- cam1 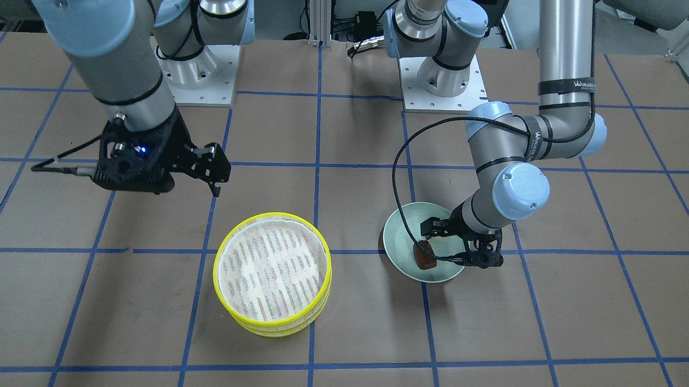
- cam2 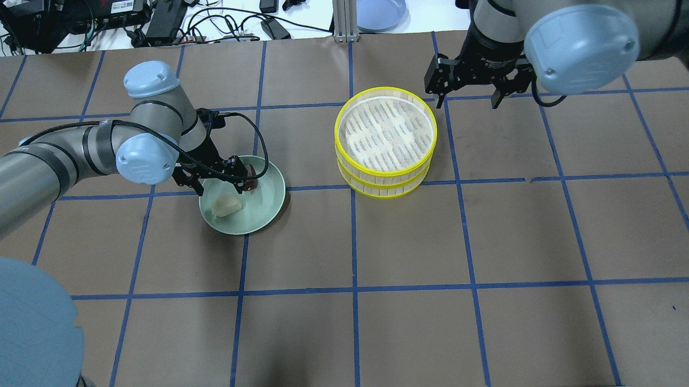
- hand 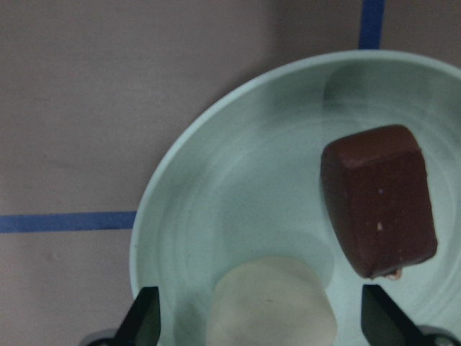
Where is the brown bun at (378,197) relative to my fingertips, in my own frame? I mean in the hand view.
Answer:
4.2 centimeters right, then 5.2 centimeters up, then 3.0 centimeters back
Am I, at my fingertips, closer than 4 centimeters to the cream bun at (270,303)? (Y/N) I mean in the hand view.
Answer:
Y
